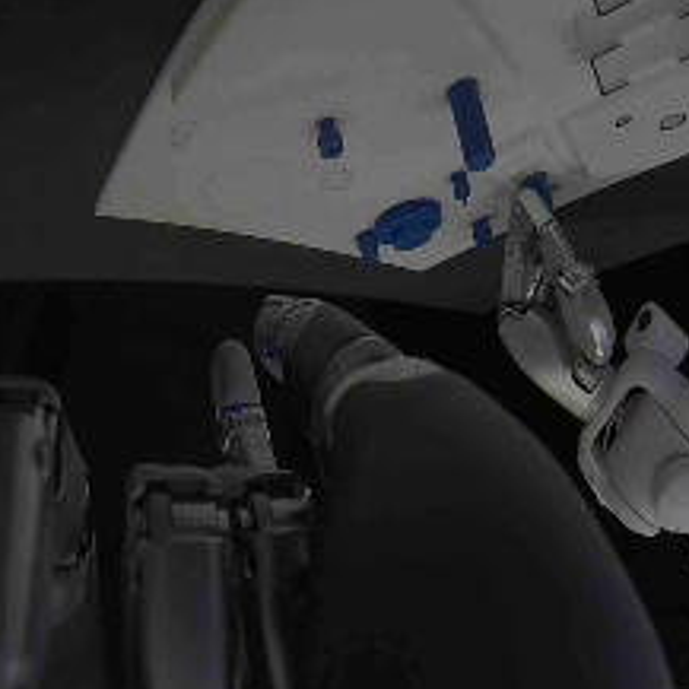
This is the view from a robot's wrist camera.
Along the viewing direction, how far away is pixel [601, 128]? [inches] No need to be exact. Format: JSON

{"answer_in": 11}

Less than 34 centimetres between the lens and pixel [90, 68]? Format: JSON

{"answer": true}

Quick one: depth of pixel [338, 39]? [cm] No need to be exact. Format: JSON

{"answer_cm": 17}

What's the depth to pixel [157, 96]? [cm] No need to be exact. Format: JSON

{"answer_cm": 19}

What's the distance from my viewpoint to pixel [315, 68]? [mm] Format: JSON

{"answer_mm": 183}

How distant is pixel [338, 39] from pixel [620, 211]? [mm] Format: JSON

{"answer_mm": 456}

